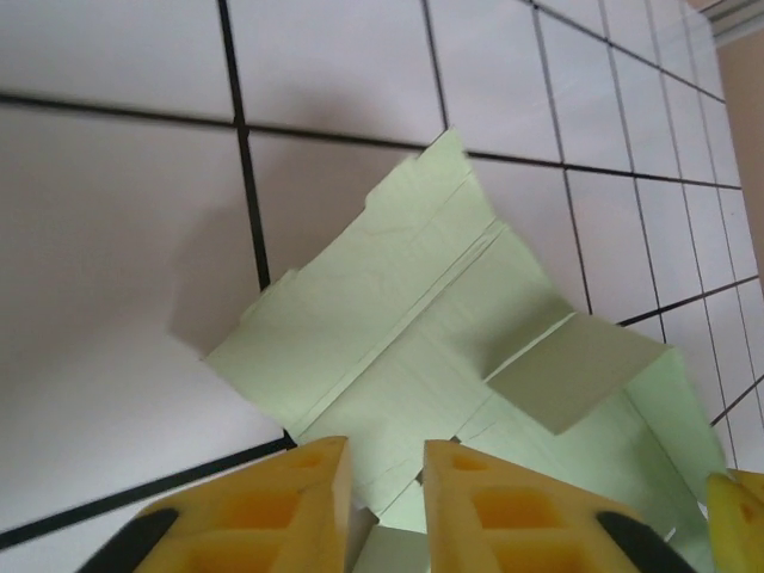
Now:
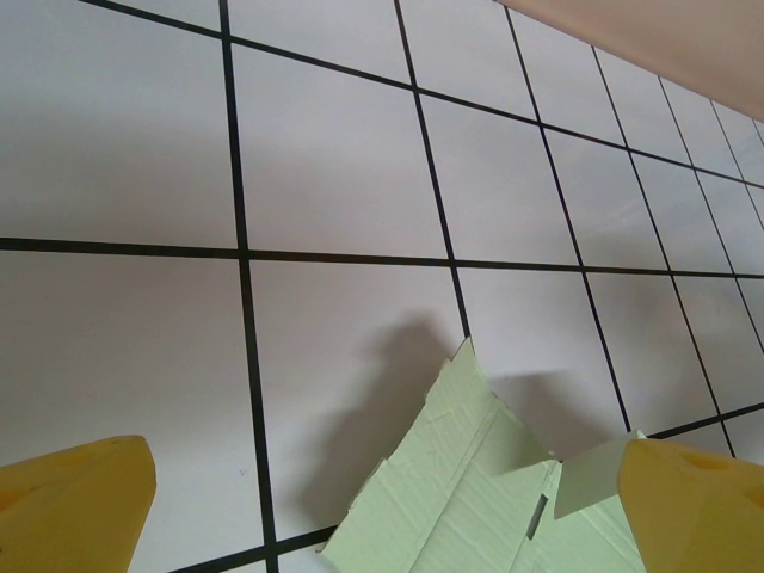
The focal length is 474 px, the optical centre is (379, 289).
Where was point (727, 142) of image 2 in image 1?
[650, 19]
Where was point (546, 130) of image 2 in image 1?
out of view
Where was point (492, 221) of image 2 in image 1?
[319, 71]
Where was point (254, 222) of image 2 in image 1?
out of view
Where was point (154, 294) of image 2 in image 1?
out of view
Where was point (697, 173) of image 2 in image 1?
[613, 54]
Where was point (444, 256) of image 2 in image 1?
[227, 114]
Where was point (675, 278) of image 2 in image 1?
[568, 173]
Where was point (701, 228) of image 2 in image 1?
[606, 116]
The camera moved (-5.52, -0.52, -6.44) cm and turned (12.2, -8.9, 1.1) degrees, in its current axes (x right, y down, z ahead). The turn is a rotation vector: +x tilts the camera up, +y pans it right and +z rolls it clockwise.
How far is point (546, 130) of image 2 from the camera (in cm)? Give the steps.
Same point in image 1: out of view, so can't triangulate
Depth ≈ 30.6 cm
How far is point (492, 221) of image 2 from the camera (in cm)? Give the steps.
Same point in image 1: (319, 71)
Lens distortion: small
With the camera's turn undone = (319, 71) rotated by (-12.2, 8.9, -1.1) degrees = (392, 186)
Parallax in x = 392 - 492 = -100 px
Pixels from centre = 392 - 379 = 13 px
Depth = (focal length * move right - pixels from centre * move ahead) / parallax = (474 * (-5.52) - 13 * (-6.44)) / (-100) = (-2616.48 - (-83.72)) / (-100) = -2532.76 / (-100) = 25.3 cm
